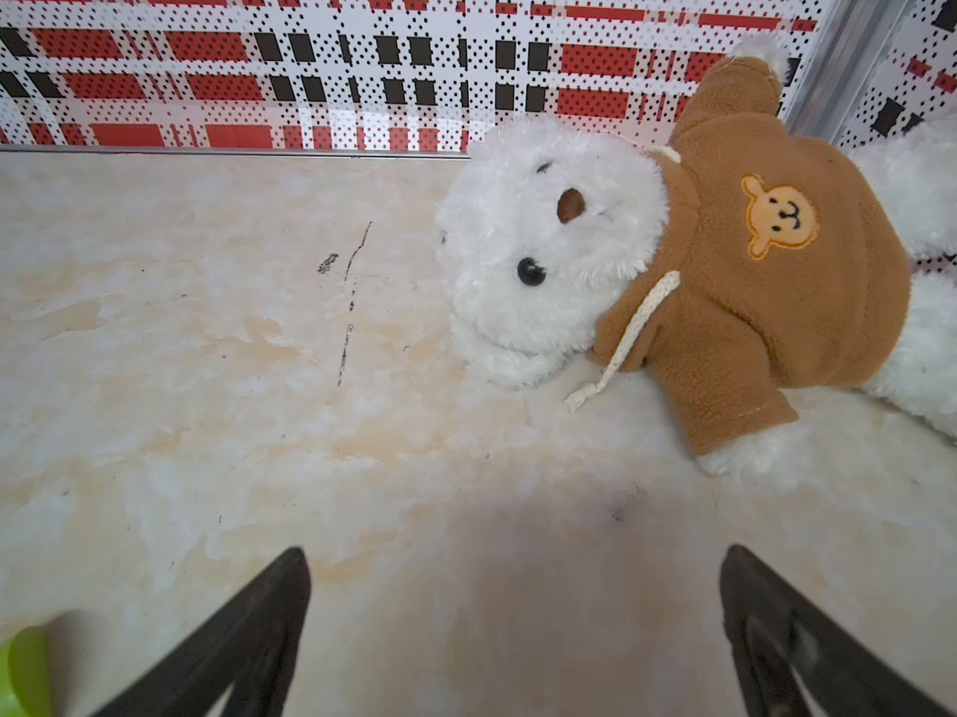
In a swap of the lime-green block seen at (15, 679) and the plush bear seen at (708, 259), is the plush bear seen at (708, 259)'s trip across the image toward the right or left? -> Left.
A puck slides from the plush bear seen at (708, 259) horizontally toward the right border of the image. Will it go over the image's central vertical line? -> No.
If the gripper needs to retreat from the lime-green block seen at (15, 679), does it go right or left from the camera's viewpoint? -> Right.
